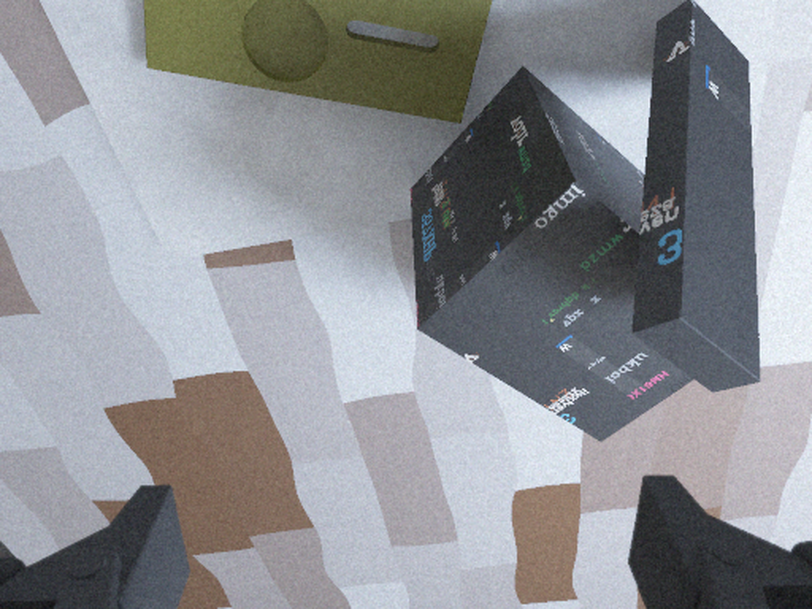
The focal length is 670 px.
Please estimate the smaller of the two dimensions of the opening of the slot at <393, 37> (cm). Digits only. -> 0.8
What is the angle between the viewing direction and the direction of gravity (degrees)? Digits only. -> 38
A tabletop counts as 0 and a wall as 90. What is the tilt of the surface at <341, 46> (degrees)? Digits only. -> 0
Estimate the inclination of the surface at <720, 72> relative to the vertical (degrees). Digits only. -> 24
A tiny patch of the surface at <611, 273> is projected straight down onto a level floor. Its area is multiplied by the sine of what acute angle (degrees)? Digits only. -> 90
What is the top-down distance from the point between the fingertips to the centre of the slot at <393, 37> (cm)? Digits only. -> 1.0
